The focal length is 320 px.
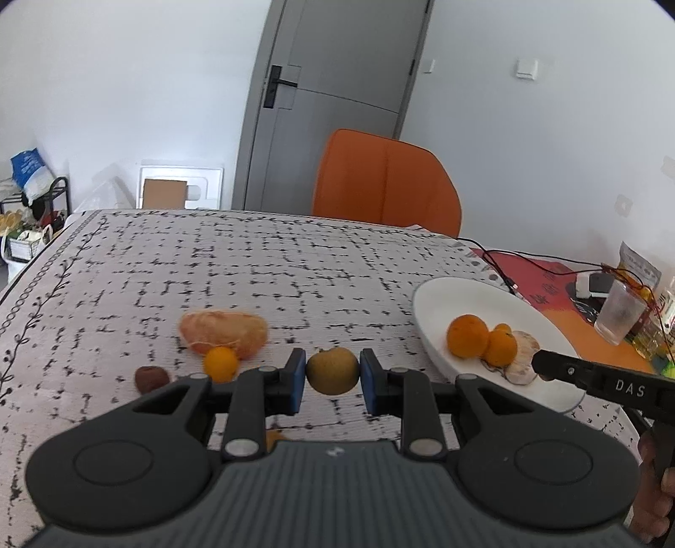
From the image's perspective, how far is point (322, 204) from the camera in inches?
27.05

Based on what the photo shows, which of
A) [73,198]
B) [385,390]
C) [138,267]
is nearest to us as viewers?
[385,390]

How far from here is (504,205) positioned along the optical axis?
40.43 inches

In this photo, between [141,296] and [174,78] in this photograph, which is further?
[174,78]

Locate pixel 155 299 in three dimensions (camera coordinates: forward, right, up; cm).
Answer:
(25.3, -16.3, -1.6)

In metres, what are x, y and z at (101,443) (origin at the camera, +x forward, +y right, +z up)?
(0.049, -0.053, -0.037)

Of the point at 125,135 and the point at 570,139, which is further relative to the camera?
the point at 125,135

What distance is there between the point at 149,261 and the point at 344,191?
51.7cm

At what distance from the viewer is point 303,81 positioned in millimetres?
1376

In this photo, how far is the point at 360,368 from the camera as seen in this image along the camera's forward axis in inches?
5.26

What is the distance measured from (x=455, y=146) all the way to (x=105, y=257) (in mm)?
1399

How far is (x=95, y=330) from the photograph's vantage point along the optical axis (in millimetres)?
198

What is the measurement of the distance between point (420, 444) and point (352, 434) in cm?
14.7

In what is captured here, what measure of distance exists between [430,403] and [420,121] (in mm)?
1732

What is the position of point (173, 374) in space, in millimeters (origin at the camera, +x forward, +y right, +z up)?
(197, -116, -67)

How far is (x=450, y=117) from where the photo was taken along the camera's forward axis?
127.7cm

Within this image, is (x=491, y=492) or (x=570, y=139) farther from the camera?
(x=570, y=139)

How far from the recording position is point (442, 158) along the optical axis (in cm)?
135.4

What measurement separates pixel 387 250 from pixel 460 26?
149.9 cm

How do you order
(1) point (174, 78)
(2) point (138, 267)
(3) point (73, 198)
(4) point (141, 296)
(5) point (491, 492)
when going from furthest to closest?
1. (3) point (73, 198)
2. (1) point (174, 78)
3. (2) point (138, 267)
4. (4) point (141, 296)
5. (5) point (491, 492)

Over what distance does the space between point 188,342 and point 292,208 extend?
1.608 meters

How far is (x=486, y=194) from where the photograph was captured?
111.3 centimetres

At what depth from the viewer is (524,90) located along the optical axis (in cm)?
85.2
